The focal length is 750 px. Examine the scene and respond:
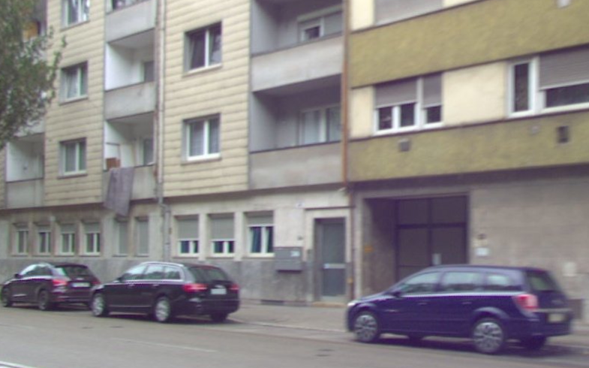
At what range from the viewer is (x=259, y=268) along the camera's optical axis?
76.6 ft

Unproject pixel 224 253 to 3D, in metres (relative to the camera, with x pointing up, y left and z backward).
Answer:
(-2.21, 2.21, -24.87)

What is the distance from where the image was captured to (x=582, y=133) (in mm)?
15515

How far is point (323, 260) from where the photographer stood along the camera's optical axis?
21782 millimetres

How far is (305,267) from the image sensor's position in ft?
71.7

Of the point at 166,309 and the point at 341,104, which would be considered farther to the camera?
the point at 341,104

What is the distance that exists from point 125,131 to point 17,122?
3.69 m

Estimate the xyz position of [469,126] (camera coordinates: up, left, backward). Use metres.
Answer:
(1.35, -4.21, -17.75)

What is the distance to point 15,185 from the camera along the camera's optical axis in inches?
1390

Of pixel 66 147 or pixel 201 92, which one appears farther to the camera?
pixel 66 147

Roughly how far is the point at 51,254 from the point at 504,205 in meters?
21.3

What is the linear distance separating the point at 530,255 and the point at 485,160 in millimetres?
2418

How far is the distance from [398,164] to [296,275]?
15.8 ft

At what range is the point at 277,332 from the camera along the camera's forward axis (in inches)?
756

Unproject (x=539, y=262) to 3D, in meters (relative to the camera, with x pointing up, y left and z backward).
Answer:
(-1.71, -5.54, -16.33)

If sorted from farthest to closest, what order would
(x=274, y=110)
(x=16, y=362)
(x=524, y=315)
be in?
(x=274, y=110) > (x=16, y=362) > (x=524, y=315)

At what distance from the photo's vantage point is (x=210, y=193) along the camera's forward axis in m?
24.8

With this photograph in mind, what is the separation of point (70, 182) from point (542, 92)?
20.9 meters

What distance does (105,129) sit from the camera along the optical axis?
97.5 feet

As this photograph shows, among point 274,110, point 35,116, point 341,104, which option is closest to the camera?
point 341,104

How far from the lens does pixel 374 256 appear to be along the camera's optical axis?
2096 centimetres

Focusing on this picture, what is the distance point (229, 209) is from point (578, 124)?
12278 mm
